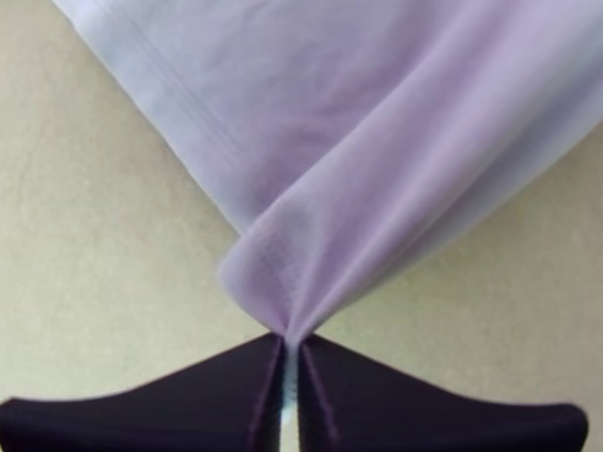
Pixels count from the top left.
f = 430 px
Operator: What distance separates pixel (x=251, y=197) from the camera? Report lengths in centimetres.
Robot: 13.9 cm from the camera.
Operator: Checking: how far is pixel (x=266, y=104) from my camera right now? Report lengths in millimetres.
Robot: 139 mm, roughly.
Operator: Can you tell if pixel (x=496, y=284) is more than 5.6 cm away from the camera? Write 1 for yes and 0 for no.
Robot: 1
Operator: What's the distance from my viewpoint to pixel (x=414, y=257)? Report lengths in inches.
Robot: Somewhere near 5.4 in.
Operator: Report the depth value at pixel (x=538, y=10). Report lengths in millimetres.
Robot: About 129 mm from the camera.
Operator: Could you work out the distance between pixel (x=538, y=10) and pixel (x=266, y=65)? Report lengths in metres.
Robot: Approximately 0.107 m.
